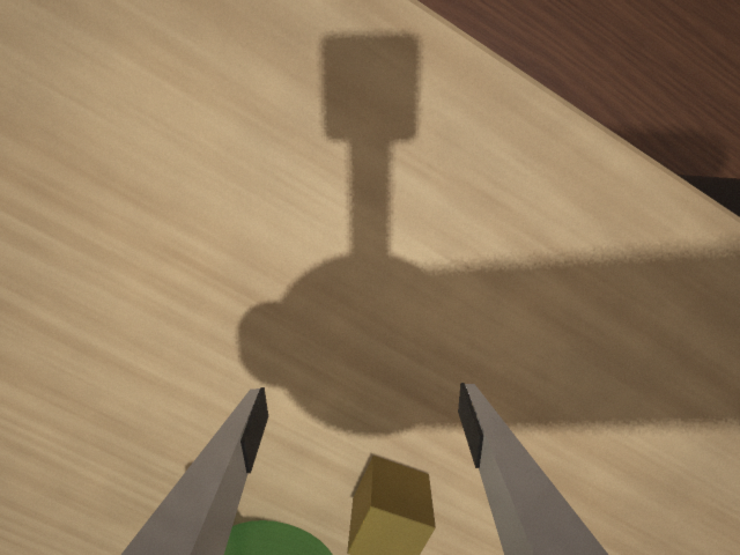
**Question:** please estimate depth for the cube located at (x=391, y=511)
Give it in inches.
**Answer:** 5.8 inches

**Question:** What's nearer the camera in this picture, the point at (x=656, y=83) or the point at (x=398, y=446)?
**Answer:** The point at (x=398, y=446)

**Question:** Quick one: how much further out is the point at (x=64, y=443) than the point at (x=734, y=286) (inches)?
**Answer:** 1.4 inches

**Question:** What's the depth of the point at (x=461, y=141) in this frame (inches)?
**Answer:** 5.1 inches

